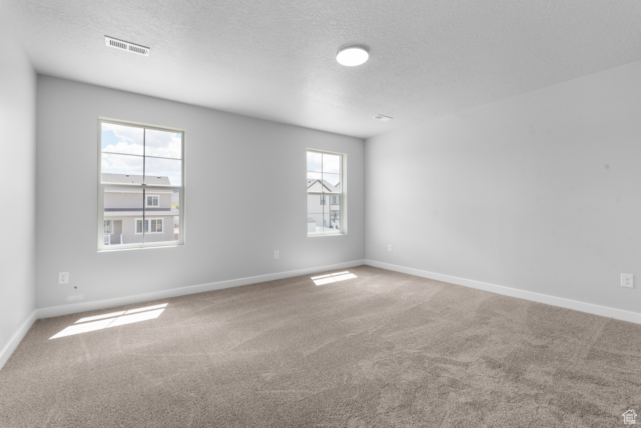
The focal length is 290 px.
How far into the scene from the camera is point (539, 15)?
2.12 m

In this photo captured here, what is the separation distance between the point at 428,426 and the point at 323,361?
0.84 metres

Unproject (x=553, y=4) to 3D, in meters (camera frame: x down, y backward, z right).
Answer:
(-1.45, -2.00, 1.62)

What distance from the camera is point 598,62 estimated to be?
281 cm

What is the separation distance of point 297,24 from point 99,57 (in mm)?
1947

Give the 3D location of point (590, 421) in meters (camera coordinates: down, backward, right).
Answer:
(1.10, -1.53, 1.43)

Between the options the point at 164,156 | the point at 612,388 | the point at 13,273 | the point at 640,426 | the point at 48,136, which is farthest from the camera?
the point at 164,156

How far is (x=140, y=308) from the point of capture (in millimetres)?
3326

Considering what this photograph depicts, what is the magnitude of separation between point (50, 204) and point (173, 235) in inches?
49.7

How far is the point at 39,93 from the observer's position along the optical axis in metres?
3.00

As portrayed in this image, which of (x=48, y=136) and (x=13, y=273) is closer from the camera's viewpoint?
(x=13, y=273)

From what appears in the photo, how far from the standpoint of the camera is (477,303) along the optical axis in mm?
3451

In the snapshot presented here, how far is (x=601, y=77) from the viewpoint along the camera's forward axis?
9.89ft

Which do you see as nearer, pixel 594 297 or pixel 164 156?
pixel 594 297

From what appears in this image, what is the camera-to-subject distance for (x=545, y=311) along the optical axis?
318 cm

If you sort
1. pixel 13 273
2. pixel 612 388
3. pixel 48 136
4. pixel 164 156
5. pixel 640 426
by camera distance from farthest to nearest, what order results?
pixel 164 156, pixel 48 136, pixel 13 273, pixel 612 388, pixel 640 426

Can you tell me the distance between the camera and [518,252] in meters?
3.67

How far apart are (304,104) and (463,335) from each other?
3.26 m

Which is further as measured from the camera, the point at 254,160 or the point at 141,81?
the point at 254,160

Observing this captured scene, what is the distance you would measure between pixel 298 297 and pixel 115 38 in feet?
10.5

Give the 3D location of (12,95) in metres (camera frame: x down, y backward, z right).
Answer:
(-0.91, -2.24, -2.39)

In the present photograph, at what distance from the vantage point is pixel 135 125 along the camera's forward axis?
359 cm

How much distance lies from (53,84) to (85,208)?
52.7 inches
